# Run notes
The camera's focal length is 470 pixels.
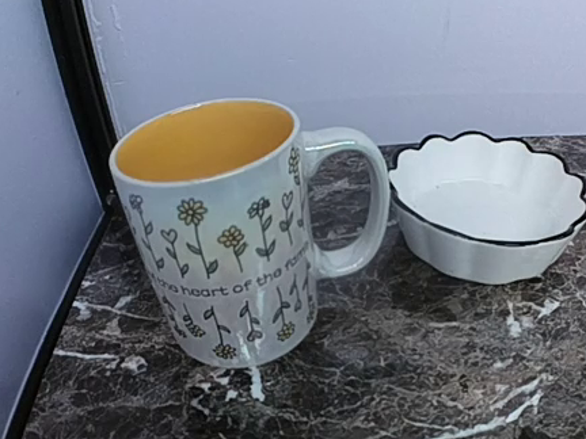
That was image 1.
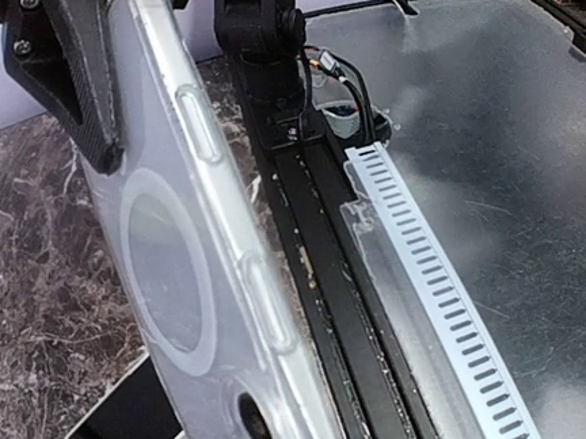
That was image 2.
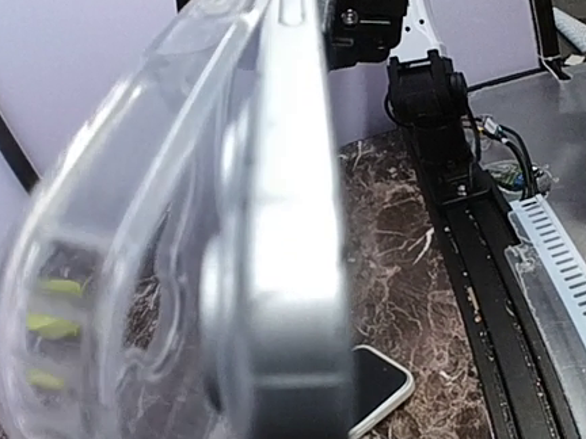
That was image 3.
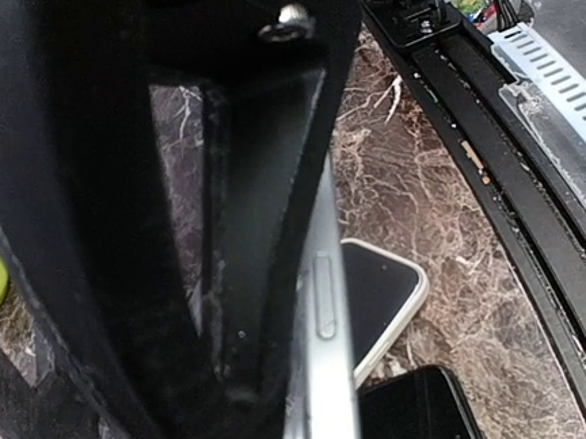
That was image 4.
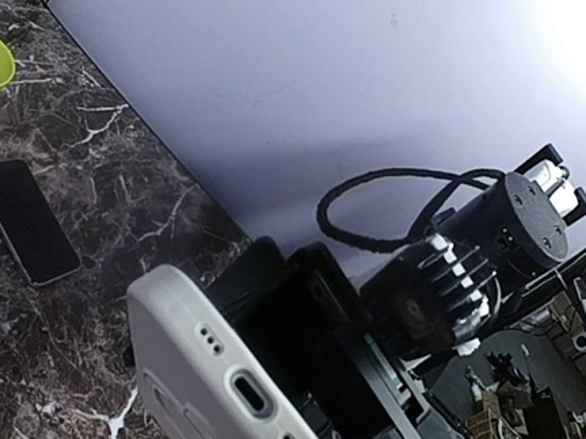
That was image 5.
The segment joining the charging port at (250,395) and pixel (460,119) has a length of 26.1 inches.
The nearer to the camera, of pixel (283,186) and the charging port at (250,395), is the charging port at (250,395).
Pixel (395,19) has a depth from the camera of 25.2 inches.
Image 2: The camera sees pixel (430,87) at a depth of 20.9 inches.
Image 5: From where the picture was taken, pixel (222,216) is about 29.0 inches away.
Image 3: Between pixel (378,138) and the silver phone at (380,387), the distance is 17.8 inches.
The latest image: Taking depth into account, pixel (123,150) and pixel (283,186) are 10.7 inches apart.
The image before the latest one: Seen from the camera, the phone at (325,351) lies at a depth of 2.7 inches.
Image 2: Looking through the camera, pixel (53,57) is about 5.6 inches away.
